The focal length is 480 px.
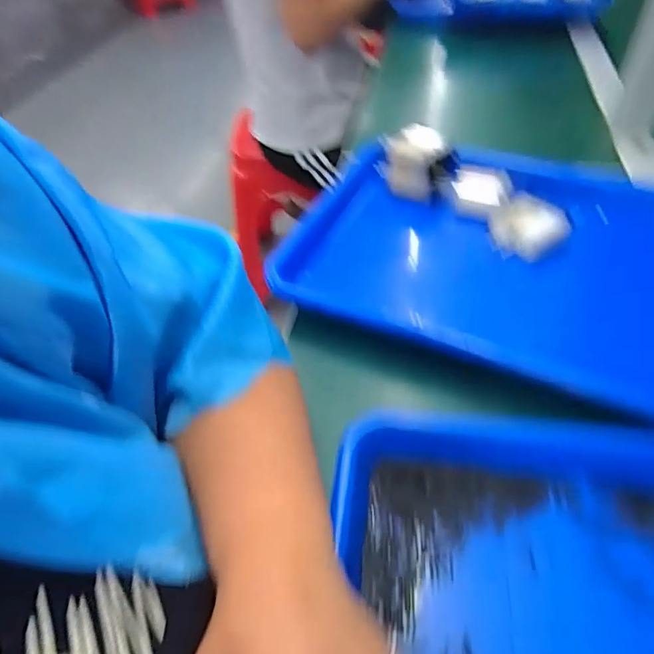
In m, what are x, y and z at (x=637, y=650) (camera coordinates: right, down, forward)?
(0.147, 0.153, 0.226)

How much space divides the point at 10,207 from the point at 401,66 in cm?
93.8

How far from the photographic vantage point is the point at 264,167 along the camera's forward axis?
3.614ft

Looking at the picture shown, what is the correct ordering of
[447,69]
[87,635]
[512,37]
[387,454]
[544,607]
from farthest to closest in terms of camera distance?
[447,69]
[512,37]
[387,454]
[544,607]
[87,635]

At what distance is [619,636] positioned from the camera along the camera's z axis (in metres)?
0.231

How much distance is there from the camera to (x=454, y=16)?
32.03 inches

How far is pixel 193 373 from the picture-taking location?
25.0 centimetres

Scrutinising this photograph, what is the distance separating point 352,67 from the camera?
3.052 feet

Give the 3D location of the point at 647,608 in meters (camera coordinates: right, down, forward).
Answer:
(0.158, 0.139, 0.237)

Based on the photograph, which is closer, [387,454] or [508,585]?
[508,585]

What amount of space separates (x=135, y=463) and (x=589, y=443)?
0.798 ft

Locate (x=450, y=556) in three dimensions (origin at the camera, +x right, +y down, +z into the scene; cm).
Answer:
(6.6, 12.3, 25.6)

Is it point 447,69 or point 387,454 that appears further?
point 447,69

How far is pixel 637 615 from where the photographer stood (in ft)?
0.772

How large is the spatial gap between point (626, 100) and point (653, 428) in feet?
1.764

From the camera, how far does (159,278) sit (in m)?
0.237

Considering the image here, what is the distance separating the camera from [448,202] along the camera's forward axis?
1.460 feet

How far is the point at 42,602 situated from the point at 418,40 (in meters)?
0.985

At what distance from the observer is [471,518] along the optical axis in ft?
0.871

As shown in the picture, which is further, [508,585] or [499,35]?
[499,35]

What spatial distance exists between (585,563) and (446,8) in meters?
0.877

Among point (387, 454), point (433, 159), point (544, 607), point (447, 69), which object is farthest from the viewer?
point (447, 69)

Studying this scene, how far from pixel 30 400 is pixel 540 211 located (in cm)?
38.6
